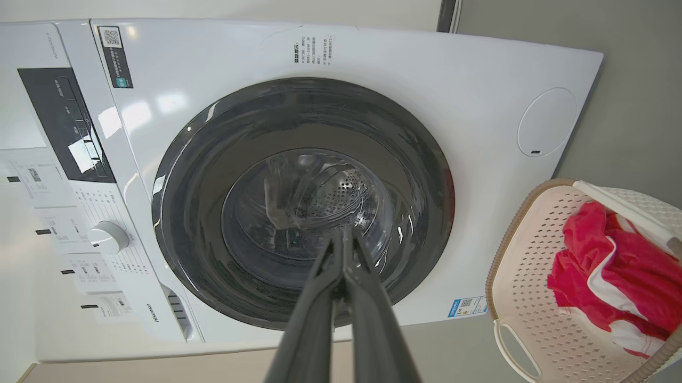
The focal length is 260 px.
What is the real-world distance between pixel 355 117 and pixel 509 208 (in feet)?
1.08

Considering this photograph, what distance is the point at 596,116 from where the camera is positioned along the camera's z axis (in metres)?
0.39

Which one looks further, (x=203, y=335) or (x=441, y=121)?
(x=203, y=335)

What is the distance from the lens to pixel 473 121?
1.234ft

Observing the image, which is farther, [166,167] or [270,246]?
[270,246]

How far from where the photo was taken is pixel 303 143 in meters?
0.36

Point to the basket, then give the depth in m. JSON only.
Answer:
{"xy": [533, 298], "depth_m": 0.449}

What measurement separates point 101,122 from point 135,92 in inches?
2.99

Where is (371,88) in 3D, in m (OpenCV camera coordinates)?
(0.041, -0.134, 0.341)

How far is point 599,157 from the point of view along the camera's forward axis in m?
0.40

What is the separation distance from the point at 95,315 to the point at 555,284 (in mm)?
968

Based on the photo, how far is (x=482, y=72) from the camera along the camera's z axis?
13.55 inches

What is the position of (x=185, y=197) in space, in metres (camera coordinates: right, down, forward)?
(-0.227, 0.010, 0.379)

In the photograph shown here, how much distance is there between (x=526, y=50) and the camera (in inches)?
13.17

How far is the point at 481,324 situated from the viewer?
27.54 inches

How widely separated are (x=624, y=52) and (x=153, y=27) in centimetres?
63.5

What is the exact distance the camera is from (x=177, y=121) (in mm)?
350

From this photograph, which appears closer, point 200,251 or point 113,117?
point 113,117
